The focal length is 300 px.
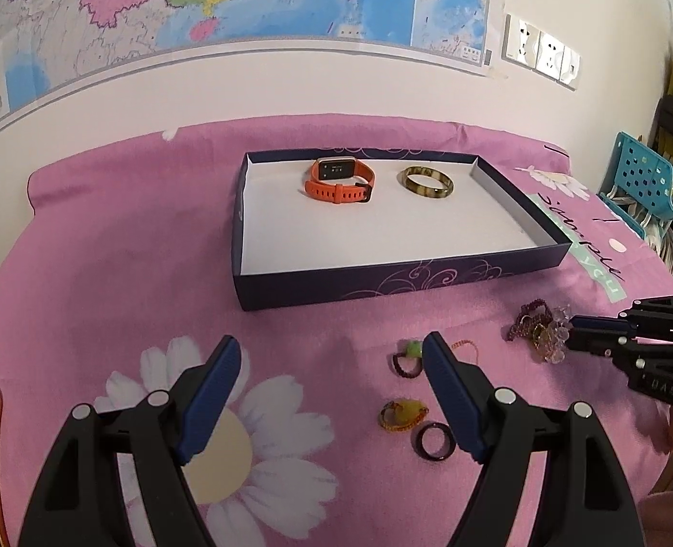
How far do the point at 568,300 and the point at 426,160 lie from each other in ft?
0.76

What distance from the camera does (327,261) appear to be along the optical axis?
0.22 meters

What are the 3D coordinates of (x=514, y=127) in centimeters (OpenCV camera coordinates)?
(34.6, -27.6, 44.1)

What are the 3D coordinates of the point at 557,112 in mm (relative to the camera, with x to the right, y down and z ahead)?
(479, -337, 429)

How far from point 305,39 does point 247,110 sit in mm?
124

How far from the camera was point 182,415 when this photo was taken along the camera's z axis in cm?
6.7

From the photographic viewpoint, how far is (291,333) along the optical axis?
175 mm

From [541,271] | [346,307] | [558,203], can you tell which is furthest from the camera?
[558,203]

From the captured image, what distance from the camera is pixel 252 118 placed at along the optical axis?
0.34m

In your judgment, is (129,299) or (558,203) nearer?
(129,299)

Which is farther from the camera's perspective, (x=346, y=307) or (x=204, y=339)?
(x=346, y=307)

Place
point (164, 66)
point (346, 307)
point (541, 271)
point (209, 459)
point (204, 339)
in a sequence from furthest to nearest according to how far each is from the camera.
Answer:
point (164, 66) > point (541, 271) > point (346, 307) > point (204, 339) > point (209, 459)

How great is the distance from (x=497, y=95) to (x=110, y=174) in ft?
2.06

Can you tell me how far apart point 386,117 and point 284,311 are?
1.118 ft

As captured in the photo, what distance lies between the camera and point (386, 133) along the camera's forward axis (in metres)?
0.39

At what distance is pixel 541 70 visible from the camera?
13.93 inches

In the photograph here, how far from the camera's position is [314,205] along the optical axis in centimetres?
27.2

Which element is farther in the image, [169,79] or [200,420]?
[169,79]

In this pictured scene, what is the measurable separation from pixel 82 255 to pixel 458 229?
364mm

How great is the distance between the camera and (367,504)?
0.352ft

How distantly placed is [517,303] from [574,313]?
0.219ft

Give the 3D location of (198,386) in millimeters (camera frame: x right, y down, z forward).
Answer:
(-42, 35, 79)

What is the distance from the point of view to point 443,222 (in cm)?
27.3
